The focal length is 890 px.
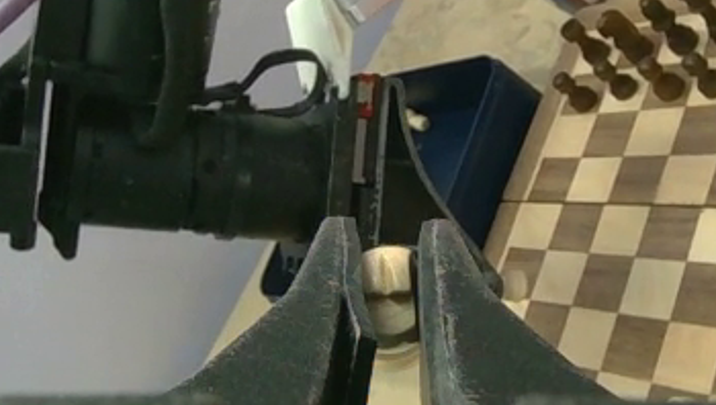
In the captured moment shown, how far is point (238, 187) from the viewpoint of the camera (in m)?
0.379

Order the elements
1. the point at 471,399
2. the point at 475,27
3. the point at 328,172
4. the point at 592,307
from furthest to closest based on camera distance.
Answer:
1. the point at 475,27
2. the point at 592,307
3. the point at 328,172
4. the point at 471,399

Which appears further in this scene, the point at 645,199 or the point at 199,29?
the point at 645,199

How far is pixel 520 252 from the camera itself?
507mm

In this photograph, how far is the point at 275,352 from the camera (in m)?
0.090

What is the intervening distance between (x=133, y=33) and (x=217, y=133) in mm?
57

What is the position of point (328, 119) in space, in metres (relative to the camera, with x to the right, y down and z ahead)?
(-0.012, -0.036, 0.389)

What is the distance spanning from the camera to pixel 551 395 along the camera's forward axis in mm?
77

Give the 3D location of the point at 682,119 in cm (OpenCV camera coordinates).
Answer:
(17.0, -4.3, 45.6)

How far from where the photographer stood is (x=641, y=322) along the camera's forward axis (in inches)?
16.50

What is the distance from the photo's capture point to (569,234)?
48.1 centimetres

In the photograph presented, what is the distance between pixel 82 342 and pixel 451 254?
2.327 ft

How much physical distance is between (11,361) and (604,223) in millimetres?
517

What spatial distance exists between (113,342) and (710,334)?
0.548m

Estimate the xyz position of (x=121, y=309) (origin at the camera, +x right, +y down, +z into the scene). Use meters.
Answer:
(-0.204, 0.092, 0.789)

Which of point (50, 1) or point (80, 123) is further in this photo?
point (80, 123)

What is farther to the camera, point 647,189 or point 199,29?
point 647,189

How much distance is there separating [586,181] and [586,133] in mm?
34

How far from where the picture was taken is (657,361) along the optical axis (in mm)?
402

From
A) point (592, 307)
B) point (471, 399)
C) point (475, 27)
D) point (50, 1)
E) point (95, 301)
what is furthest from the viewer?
point (95, 301)

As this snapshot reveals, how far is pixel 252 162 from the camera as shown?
37.8 centimetres

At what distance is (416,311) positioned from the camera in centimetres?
10.8

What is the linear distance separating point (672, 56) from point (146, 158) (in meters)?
0.294
